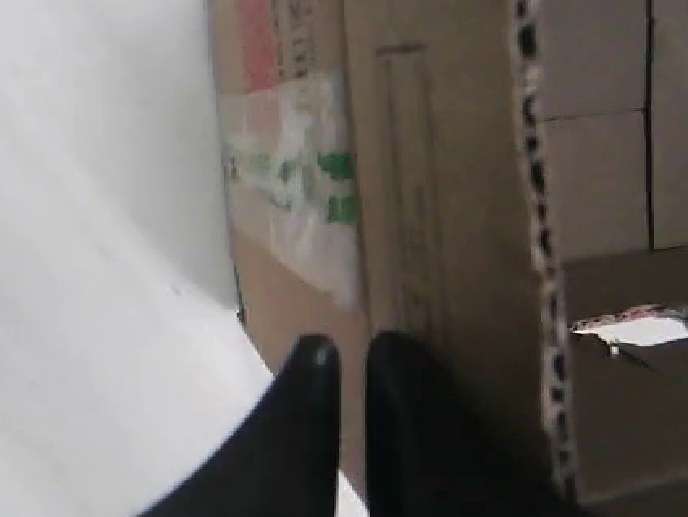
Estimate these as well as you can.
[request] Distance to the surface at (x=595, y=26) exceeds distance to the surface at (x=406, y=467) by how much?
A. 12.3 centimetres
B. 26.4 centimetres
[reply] B
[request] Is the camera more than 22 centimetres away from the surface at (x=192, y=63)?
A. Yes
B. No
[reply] A
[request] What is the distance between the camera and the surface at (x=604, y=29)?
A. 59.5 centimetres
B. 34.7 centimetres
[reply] B
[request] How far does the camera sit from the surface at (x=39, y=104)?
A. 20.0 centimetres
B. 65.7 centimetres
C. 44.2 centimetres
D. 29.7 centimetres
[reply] D
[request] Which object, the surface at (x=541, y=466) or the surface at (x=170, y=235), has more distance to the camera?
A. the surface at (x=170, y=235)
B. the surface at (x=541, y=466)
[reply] A
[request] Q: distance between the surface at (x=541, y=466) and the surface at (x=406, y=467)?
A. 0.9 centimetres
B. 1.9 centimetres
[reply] B
